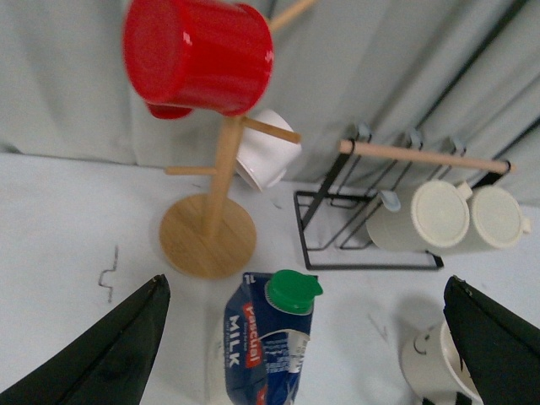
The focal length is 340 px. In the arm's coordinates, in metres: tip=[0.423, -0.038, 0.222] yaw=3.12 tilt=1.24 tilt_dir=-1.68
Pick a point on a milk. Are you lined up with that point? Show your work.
Milk: pixel (268, 346)
Spot straight below the gripper: below the picture
Gap right in the picture ≈ 0.020 m
Gap up in the picture ≈ 0.015 m
Picture right, in the arm's axes = (cos(yaw), sin(yaw)) = (cos(3.12), sin(3.12)) = (-1.000, 0.022)
Picture up, in the arm's axes = (-sin(yaw), cos(yaw)) = (-0.022, -1.000)
Move = gap right × picture right + gap up × picture up = 0.020 × (-1.000, 0.022) + 0.015 × (-0.022, -1.000) = (-0.020, -0.015) m
New position = tip + move = (0.423, -0.038) + (-0.020, -0.015) = (0.403, -0.053) m
Distance to move = √((-0.020)² + (-0.015)²) = 0.025 m
Lined up (within 0.02 m)? 0.025 ≥ 0.02, so no
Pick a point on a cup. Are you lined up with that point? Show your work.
Cup: pixel (427, 358)
Spot straight below the gripper: below the picture
Gap right in the picture ≈ 0.240 m
Gap up in the picture ≈ 0.064 m
Picture right, in the arm's axes = (cos(yaw), sin(yaw)) = (cos(3.12), sin(3.12)) = (-1.000, 0.022)
Picture up, in the arm's axes = (-sin(yaw), cos(yaw)) = (-0.022, -1.000)
Move = gap right × picture right + gap up × picture up = 0.240 × (-1.000, 0.022) + 0.064 × (-0.022, -1.000) = (-0.241, -0.059) m
New position = tip + move = (0.423, -0.038) + (-0.241, -0.059) = (0.182, -0.097) m
Distance to move = √((-0.241)² + (-0.059)²) = 0.248 m
Lined up (within 0.02 m)? 0.248 ≥ 0.02, so no
